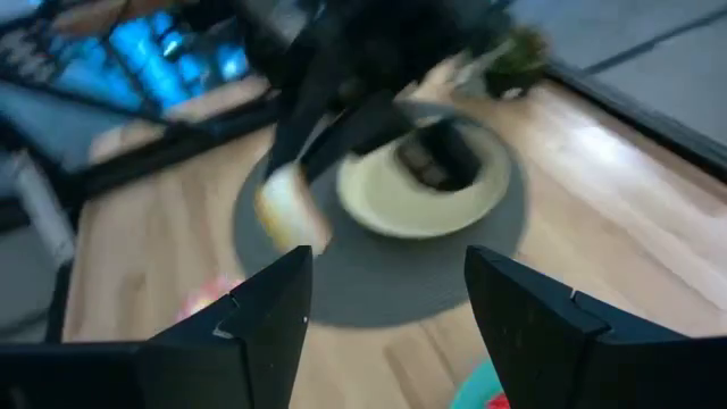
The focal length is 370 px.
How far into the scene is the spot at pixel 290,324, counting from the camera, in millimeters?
Its depth is about 80 millimeters.
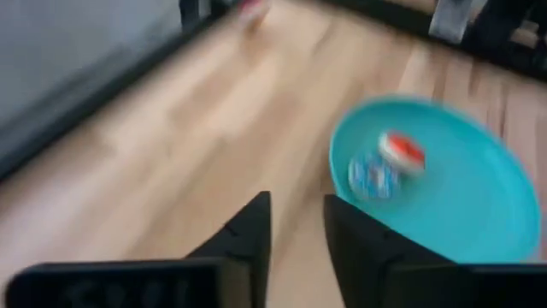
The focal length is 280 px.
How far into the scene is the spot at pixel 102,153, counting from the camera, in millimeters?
Its depth is about 292 millimeters.
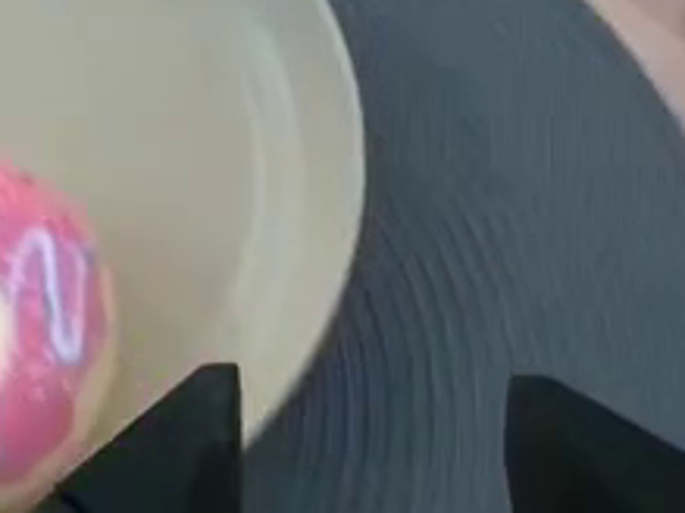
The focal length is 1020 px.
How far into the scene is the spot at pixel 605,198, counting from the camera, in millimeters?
Its depth is about 290 millimeters.
